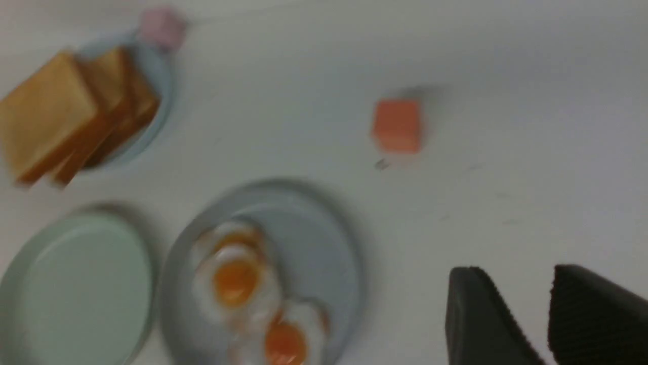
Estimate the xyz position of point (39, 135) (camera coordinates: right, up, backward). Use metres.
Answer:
(-0.295, 0.056, -0.462)

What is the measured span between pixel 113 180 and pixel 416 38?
0.356 metres

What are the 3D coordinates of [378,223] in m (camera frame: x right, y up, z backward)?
(0.039, -0.028, -0.395)

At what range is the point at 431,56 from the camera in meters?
0.443

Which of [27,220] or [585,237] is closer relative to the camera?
[585,237]

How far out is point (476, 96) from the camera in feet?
1.355

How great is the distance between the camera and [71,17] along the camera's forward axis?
532 mm

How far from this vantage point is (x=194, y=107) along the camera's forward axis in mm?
509

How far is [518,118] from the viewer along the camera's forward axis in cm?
39.3

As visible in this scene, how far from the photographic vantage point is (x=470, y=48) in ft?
1.421

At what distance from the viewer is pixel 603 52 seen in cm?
39.3

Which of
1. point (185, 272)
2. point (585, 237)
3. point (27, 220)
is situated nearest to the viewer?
point (585, 237)

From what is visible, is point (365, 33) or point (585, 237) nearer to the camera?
point (585, 237)

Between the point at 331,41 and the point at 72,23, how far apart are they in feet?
1.024

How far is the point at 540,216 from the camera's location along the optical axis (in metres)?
0.358

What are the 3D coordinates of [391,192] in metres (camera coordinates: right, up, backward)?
(0.050, -0.002, -0.403)

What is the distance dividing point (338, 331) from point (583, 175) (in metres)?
0.228

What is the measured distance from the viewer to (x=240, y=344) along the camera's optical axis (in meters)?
0.386

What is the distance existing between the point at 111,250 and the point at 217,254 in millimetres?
133

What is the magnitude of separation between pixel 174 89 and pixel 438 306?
37.6cm

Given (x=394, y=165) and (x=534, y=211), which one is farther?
(x=394, y=165)

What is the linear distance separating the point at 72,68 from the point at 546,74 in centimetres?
45.8

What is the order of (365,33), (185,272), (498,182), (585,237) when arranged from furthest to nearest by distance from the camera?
(365,33) > (185,272) > (498,182) > (585,237)
